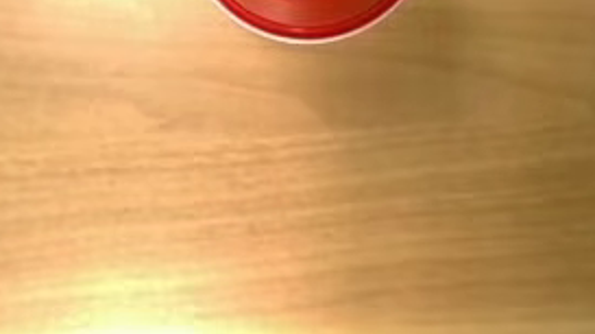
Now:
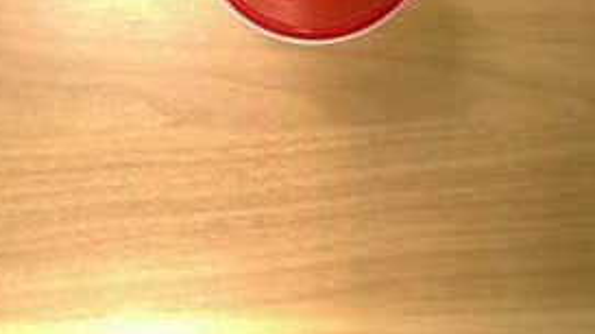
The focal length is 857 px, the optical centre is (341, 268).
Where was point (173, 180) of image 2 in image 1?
[162, 186]
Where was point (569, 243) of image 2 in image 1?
[571, 250]
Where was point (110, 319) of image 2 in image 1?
[98, 330]
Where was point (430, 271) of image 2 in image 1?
[428, 280]
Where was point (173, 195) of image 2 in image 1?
[162, 201]
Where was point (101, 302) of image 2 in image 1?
[89, 312]
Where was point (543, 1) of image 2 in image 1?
out of view
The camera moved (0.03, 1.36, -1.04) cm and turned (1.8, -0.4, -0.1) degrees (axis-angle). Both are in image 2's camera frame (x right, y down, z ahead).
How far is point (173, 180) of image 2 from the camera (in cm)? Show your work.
Same point in image 1: (162, 186)
Lens distortion: small
Without the rotation = (162, 186) rotated by (-1.8, 0.4, 0.1) degrees = (169, 213)
Disparity in y = 213 − 180 = 33 px
Pixels from centre = 213 − 268 = -55 px
Depth = (focal length × move down − pixels from centre × move ahead) / disparity = (857 × 1.36 − (-55) × (-1.04)) / 33 = (1165.52 − 57.2) / 33 = 1108.32 / 33 = 33.6 cm
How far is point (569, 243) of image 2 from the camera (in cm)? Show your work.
Same point in image 1: (571, 250)
Lens distortion: small
Without the rotation = (571, 250) rotated by (-1.8, 0.4, 0.1) degrees = (577, 277)
Disparity in y = 277 − 243 = 34 px
Pixels from centre = 277 − 268 = 9 px
Depth = (focal length × move down − pixels from centre × move ahead) / disparity = (857 × 1.36 − 9 × (-1.04)) / 34 = (1165.52 − (-9.36)) / 34 = 1174.88 / 34 = 34.6 cm
